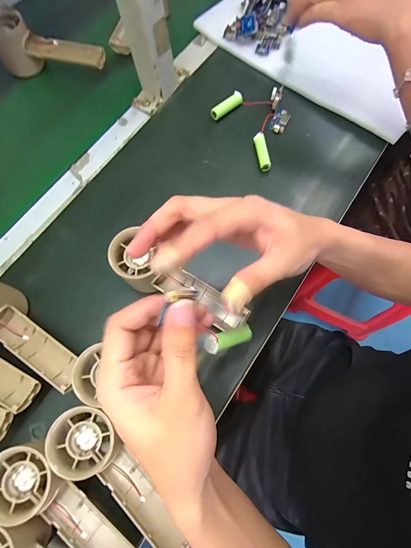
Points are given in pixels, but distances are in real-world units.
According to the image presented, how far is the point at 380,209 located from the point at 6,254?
2.108 ft

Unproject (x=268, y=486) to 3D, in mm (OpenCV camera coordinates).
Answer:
(98, 326, 370)

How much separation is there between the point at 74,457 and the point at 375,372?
0.37 meters

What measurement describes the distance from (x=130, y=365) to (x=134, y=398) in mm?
20

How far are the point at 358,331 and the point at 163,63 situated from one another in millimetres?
941

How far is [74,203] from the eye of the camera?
38.2 centimetres

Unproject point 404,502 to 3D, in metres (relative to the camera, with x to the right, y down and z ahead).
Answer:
(0.169, 0.194, 0.194)

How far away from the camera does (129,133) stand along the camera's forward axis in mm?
420

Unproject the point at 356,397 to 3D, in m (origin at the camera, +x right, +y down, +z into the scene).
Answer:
(0.200, 0.164, 0.322)

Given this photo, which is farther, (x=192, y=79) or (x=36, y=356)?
(x=192, y=79)

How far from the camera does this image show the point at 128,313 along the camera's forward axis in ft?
0.56

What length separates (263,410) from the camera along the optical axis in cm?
42.0

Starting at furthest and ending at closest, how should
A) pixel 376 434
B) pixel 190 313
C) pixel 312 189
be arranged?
pixel 312 189 → pixel 376 434 → pixel 190 313

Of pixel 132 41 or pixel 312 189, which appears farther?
pixel 312 189

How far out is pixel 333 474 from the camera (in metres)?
0.28

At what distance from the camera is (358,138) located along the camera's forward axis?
1.320 feet

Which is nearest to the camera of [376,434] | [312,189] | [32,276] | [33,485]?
[33,485]

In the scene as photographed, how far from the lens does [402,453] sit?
0.22m

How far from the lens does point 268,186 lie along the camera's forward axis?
47.9 cm

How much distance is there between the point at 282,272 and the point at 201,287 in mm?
125

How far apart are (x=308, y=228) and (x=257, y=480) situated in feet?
1.28

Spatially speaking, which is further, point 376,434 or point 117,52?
point 117,52

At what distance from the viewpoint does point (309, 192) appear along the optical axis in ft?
1.56
